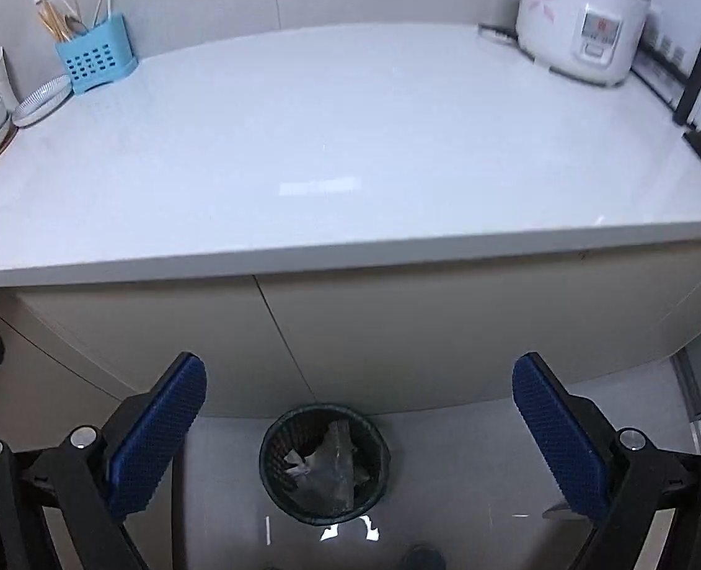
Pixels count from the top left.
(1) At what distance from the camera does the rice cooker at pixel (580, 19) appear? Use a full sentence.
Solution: The z-distance from the camera to the rice cooker at pixel (580, 19) is 392 mm.
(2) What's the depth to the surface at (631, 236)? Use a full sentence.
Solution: The surface at (631, 236) sits 344 mm from the camera.
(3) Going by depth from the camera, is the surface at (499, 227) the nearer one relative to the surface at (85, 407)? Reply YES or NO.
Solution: YES.
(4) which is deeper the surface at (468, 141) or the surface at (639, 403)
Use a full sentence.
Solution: As for the surface at (468, 141) and the surface at (639, 403), the farther away is the surface at (639, 403).
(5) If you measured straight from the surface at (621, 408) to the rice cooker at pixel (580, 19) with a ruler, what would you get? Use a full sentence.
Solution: Measured in 3D, the distance from the surface at (621, 408) to the rice cooker at pixel (580, 19) is 1144 mm.
